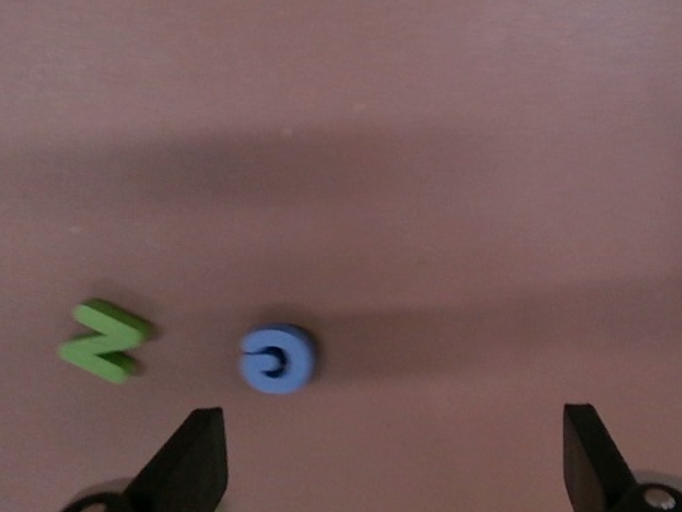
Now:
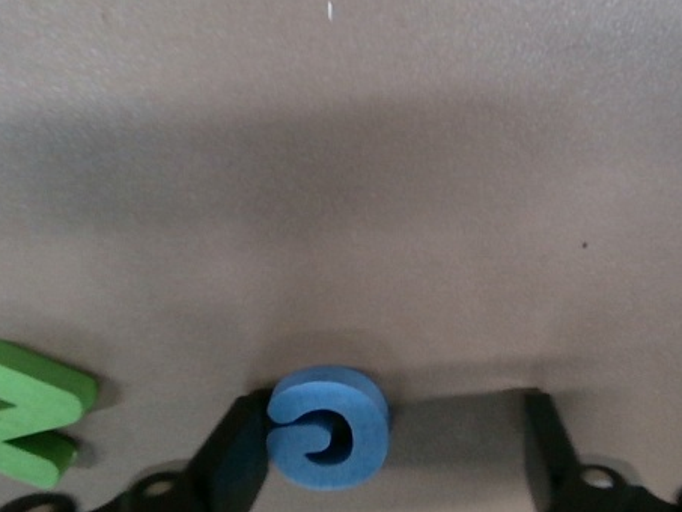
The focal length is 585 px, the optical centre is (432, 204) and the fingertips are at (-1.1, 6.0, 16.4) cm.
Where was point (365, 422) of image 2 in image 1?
[297, 354]
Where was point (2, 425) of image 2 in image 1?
[95, 345]
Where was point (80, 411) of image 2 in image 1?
[139, 341]
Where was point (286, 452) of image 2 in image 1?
[250, 369]
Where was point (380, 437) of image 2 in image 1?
[305, 362]
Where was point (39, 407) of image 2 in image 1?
[117, 336]
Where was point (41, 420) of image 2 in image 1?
[117, 344]
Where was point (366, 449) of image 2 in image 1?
[297, 370]
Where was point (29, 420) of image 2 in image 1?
[110, 343]
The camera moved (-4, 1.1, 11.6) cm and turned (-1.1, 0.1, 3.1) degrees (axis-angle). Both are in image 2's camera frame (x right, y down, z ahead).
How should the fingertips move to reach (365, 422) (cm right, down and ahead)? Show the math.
Match in image 1: (297, 354)
Lens distortion: small
With the camera's turn undone = (297, 354) rotated by (1.1, -0.1, -3.1) degrees = (305, 349)
Parallax in y = 349 - 422 = -73 px
Pixels from centre = 349 - 204 = 145 px
Depth = (focal length · move down - pixels from centre · move ahead) / parallax = (585 · 1.1 - 145 · 11.6) / (-73) = (643.5 - 1682) / (-73) = -1038.5 / (-73) = 14.2 cm
Right of the camera = (x - centre x) · depth / focal length = (365 - 432) · 14.2 / 585 = -1.6 cm
Down from the camera = (y - centre y) · depth / focal length = (422 - 204) · 14.2 / 585 = 5.3 cm
From the fingertips = (right, down, depth) - fingertips = (-1.6, 5.3, 14.2) - (-1.1, 6.0, 16.4) = (-0.5, -0.7, -2.2) cm
Between the fingers? yes
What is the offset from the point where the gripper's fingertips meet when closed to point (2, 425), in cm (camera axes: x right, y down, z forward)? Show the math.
Match in image 1: (95, 345)
Lens distortion: small
With the camera's turn undone = (95, 345) rotated by (1.1, -0.1, -3.1) degrees = (103, 351)
Parallax in x = 103 - 2 = 101 px
Pixels from centre = 103 - 432 = -329 px
Depth = (focal length · move right - pixels from centre · move ahead) / parallax = (585 · (-4) - (-329) · 11.6) / 101 = (-2340 - (-3816.4)) / 101 = 1476.4 / 101 = 14.6 cm
Right of the camera ≈ -10.9 cm
Down from the camera ≈ 5.6 cm
From the fingertips = (right, down, depth) - fingertips = (-10.9, 5.6, 14.6) - (-1.1, 6.0, 16.4) = (-9.8, -0.4, -1.8) cm
Between the fingers? no
